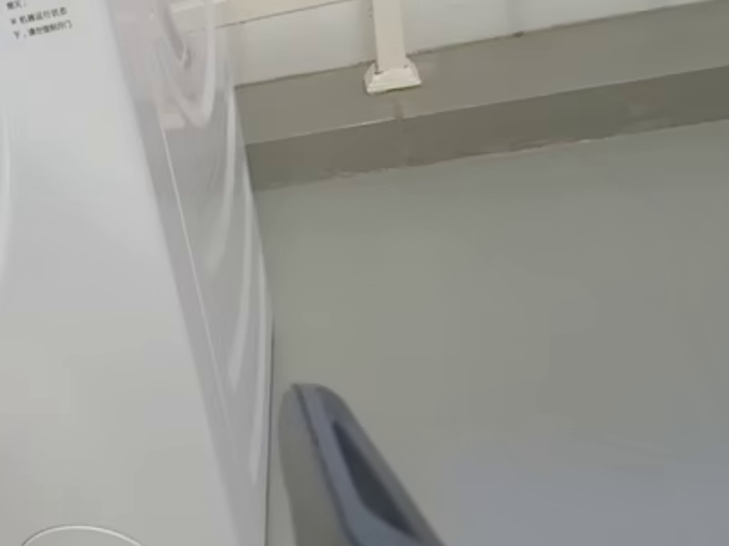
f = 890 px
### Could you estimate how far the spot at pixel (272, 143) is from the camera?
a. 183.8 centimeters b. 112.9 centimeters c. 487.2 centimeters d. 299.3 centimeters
b

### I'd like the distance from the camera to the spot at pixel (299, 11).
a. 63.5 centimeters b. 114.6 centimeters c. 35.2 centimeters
b

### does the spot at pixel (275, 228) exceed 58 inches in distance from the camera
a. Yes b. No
b

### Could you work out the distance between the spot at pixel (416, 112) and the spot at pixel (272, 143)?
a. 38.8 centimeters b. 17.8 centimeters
b

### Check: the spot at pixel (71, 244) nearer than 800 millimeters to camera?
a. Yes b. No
a

